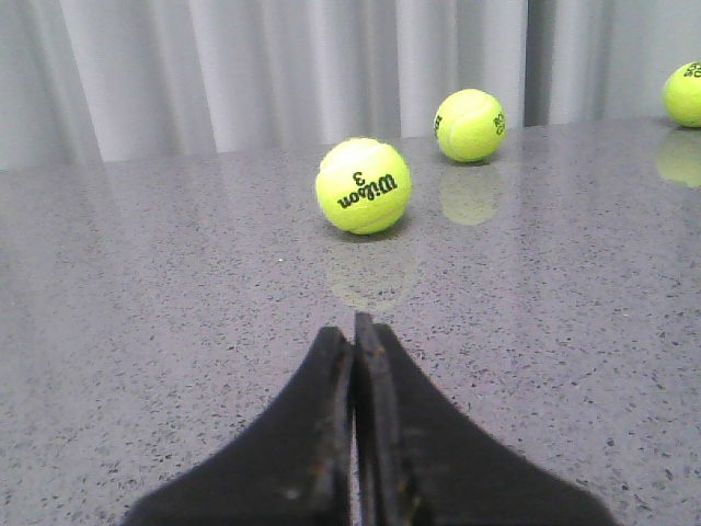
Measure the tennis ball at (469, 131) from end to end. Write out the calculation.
True size: about 6.7 cm
Edge pixels: (469, 89), (469, 161)
Apparent size = 161 - 89 = 72 px
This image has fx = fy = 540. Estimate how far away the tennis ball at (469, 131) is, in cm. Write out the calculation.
Distance from the camera = focal length * true size / apparent size = 540 * 6.7 / 72 = 50.2 cm
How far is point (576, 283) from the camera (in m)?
0.30
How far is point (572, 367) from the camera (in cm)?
23.6
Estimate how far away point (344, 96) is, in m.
0.64
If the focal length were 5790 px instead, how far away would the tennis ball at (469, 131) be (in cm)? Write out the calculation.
Distance from the camera = focal length * true size / apparent size = 5790 * 6.7 / 72 = 538.8 cm
